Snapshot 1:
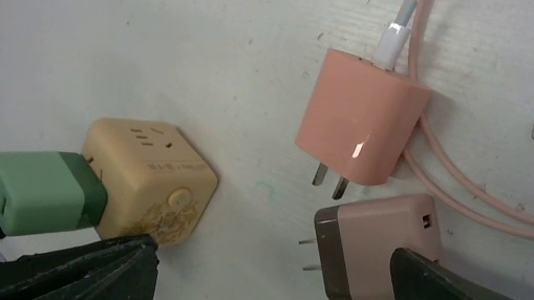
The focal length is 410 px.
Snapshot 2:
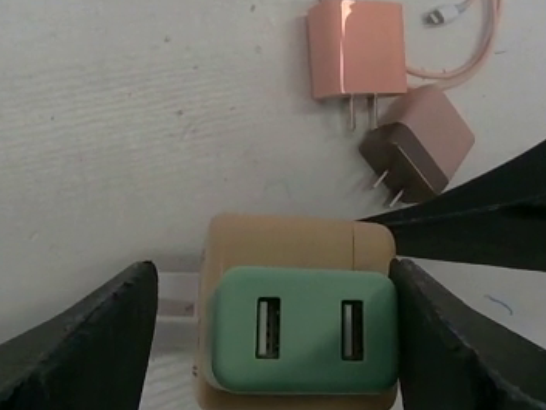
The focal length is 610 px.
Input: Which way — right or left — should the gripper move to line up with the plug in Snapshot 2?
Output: right
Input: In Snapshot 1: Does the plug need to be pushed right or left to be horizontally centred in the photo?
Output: left
